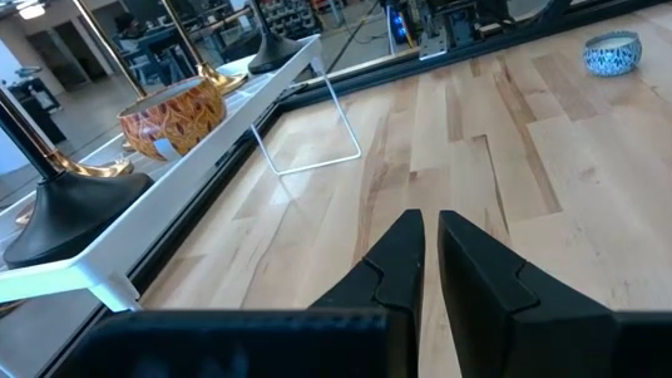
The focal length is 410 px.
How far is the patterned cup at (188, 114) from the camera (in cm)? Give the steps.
Physical size ≈ 6.2 cm
Endpoints: (130, 143), (221, 98)
Apparent size = √((221 − 130)² + (143 − 98)²) = 102 px
Depth = focal length × physical size ÷ apparent size = 410 × 6.2 ÷ 102 = 24.9 cm
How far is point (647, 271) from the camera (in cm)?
25.3
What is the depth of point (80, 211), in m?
0.189
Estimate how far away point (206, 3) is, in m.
3.388
